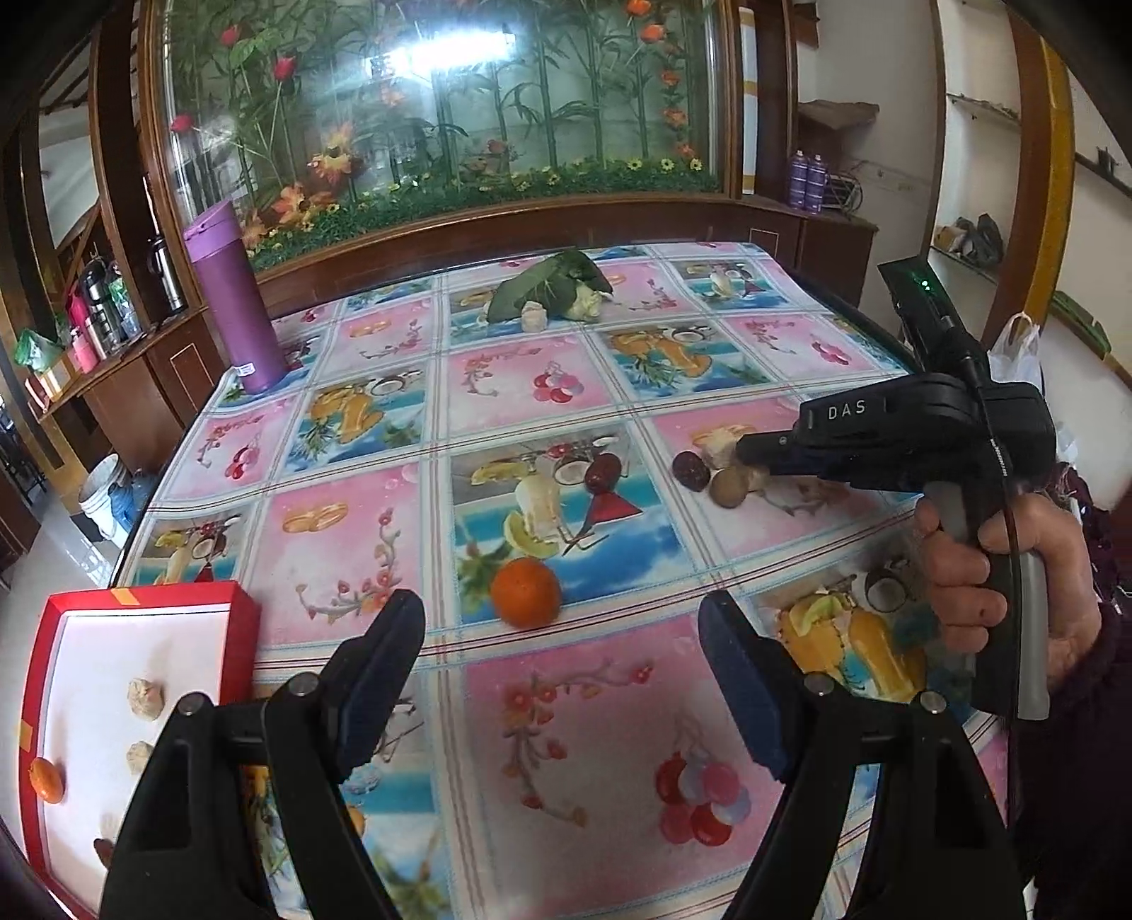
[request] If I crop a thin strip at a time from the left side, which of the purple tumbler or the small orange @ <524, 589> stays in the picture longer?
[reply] the small orange
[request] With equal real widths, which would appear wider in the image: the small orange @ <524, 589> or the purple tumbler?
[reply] the small orange
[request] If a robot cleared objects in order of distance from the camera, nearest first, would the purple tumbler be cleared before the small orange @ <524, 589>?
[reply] no
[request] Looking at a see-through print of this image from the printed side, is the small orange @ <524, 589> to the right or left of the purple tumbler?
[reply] right
